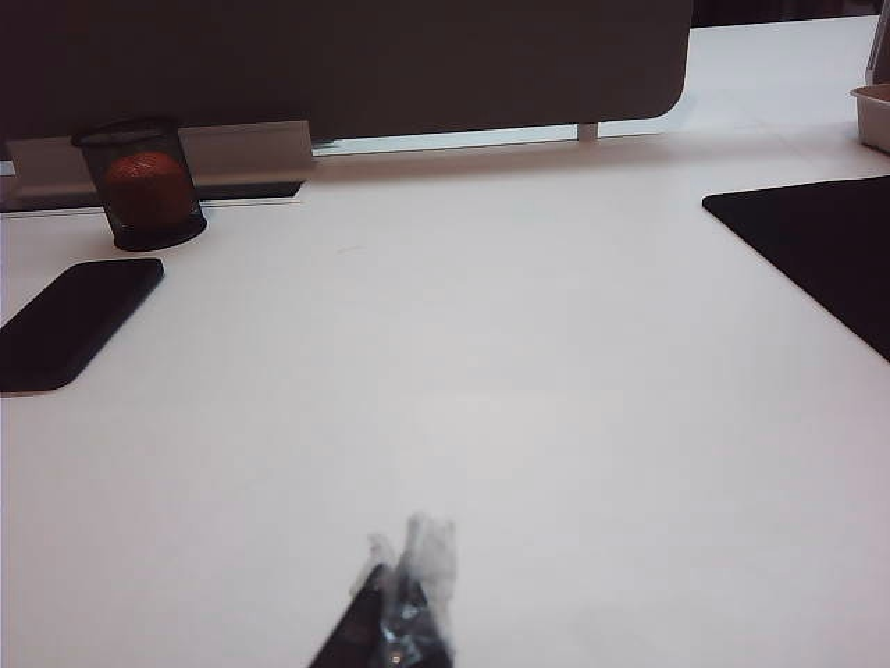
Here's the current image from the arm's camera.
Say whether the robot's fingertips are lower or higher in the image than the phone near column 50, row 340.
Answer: In the image, the robot's fingertips appear lower than the phone near column 50, row 340.
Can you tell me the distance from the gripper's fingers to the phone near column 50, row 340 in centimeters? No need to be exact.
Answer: About 43 cm from the phone near column 50, row 340.
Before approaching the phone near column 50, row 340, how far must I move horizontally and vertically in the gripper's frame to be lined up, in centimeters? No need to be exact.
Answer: Shift 27 cm left and 15 cm down.
